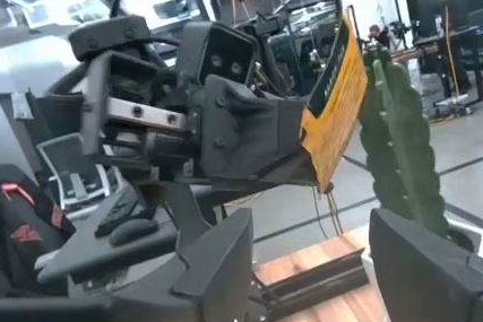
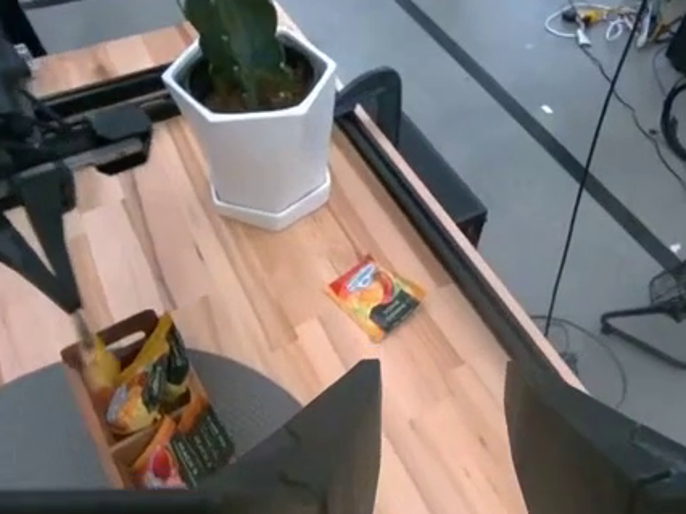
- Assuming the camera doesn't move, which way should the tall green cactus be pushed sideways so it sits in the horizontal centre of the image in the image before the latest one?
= left
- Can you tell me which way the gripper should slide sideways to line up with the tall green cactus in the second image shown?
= left
